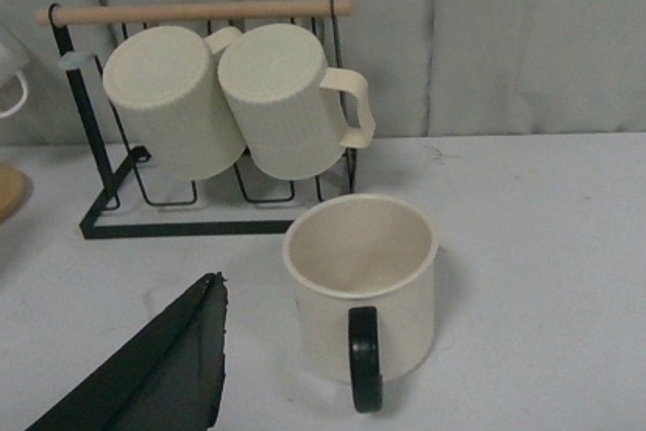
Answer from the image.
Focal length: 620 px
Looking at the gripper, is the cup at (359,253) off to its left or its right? Left.
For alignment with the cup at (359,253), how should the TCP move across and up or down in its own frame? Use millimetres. 40 millimetres to the left, then 222 millimetres down.
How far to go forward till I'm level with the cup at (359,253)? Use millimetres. Around 264 millimetres.
